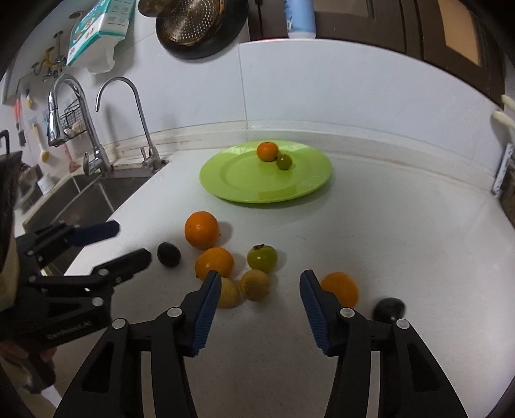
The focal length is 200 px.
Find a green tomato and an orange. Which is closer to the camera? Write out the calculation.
Green tomato: pixel (261, 257), depth ≈ 17.4 cm
Orange: pixel (201, 227), depth ≈ 19.8 cm
Comparison: 17.4 < 19.8
Answer: green tomato
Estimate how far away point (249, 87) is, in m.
0.350
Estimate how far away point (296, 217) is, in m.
0.245
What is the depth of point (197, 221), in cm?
20.1
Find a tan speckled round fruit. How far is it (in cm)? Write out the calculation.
Position in the image: (254, 283)
Endpoints: (252, 301), (257, 269)
Size in the image = √((257 - 252)² + (301 - 269)²) = 32 px
Physical size ≈ 2.7 cm
Distance = focal length × physical size / size in the image = 200 × 2.7 / 32 = 16.9 cm
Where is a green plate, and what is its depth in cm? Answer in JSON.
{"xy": [235, 174], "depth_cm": 33.0}
